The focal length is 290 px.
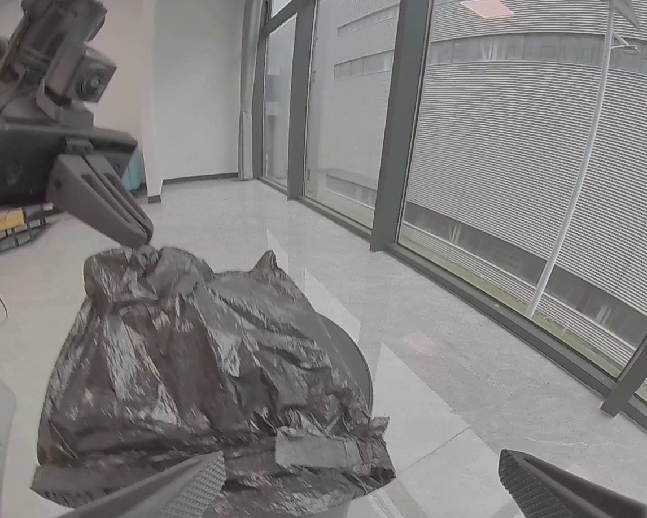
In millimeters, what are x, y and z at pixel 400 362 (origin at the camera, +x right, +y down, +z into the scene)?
(262, 349, 930)

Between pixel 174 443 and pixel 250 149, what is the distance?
412.6cm

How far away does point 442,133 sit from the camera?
4.603ft

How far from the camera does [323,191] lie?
2.595 m

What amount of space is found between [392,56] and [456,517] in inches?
83.58

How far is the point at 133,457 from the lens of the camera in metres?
0.169

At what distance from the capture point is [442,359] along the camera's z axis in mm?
944

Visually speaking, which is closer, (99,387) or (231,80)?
(99,387)

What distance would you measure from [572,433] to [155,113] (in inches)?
177.58

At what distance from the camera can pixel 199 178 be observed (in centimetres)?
387.0

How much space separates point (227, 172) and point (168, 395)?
4217mm

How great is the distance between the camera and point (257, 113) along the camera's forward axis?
3534 millimetres

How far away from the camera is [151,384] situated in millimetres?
199

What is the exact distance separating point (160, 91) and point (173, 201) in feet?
4.952

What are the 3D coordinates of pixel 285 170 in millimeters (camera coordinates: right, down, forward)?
(-419, -982, 3248)

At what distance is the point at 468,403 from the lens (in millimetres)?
754

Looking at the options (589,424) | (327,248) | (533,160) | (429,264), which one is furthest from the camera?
(327,248)

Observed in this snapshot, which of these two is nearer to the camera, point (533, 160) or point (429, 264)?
point (533, 160)

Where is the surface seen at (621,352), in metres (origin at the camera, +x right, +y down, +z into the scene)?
(1.084, 0.292, 0.702)

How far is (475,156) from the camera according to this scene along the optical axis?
4.094ft

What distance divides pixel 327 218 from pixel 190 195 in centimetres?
173.3

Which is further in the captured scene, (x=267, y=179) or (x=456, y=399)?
(x=267, y=179)

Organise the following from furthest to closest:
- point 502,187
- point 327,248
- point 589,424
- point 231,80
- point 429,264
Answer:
point 231,80
point 327,248
point 429,264
point 502,187
point 589,424
